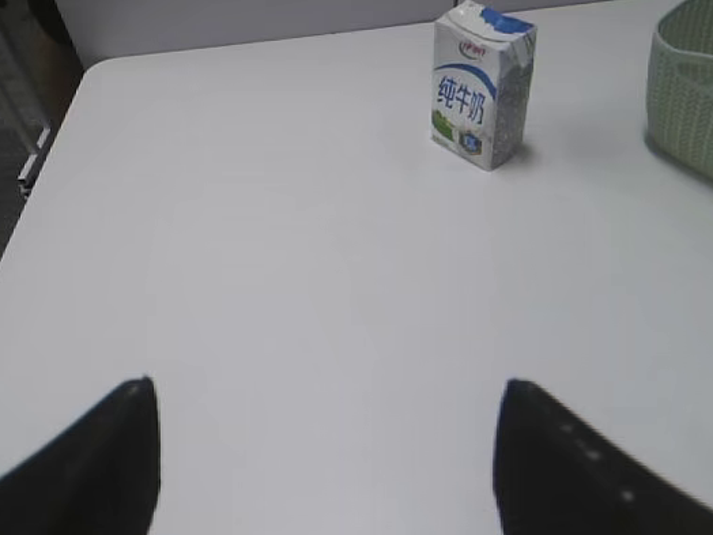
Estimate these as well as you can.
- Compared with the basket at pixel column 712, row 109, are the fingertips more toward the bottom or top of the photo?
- Bottom.
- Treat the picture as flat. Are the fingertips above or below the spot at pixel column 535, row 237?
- Below.
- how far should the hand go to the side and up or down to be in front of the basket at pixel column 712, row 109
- Right by 10.1 inches; up by 0.1 inches.
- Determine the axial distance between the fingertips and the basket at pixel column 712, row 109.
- 13.6 inches.
